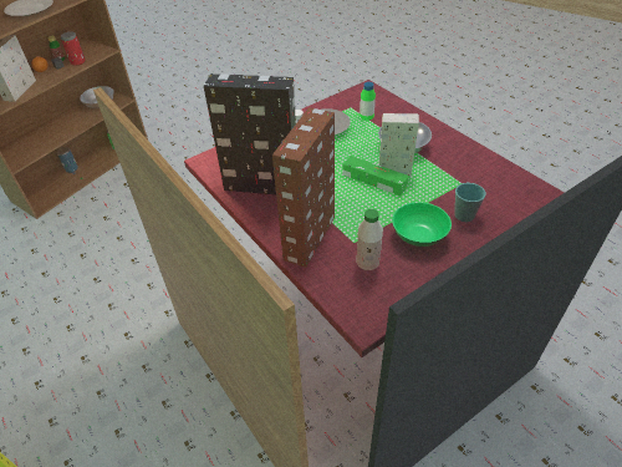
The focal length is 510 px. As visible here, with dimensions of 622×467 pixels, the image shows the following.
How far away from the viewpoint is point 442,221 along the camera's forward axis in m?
1.262

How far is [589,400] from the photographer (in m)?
1.698

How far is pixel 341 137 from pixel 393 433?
0.841 meters

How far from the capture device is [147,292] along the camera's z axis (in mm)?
2055

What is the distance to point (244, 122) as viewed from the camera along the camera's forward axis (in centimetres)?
123.7

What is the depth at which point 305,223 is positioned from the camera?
1.109 m

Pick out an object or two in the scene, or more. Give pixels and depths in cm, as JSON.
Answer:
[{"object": "cup", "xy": [464, 207], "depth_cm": 125.6}, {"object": "box", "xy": [305, 184], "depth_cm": 104.3}, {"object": "bottle", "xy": [367, 101], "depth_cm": 157.5}]

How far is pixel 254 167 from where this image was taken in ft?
4.368

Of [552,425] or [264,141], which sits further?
[552,425]

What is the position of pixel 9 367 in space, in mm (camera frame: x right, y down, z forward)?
(-1107, 492, 1822)

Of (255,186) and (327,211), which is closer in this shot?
(327,211)

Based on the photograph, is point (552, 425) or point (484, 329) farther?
point (552, 425)

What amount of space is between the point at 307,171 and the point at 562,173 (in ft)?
6.173

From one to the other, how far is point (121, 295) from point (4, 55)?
1.077 meters

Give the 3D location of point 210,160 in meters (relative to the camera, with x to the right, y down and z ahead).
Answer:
(-0.297, -0.217, 1.509)

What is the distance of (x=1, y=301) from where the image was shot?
2038mm

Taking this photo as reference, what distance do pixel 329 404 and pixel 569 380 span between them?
2.622 ft

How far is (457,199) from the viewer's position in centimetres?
126.1
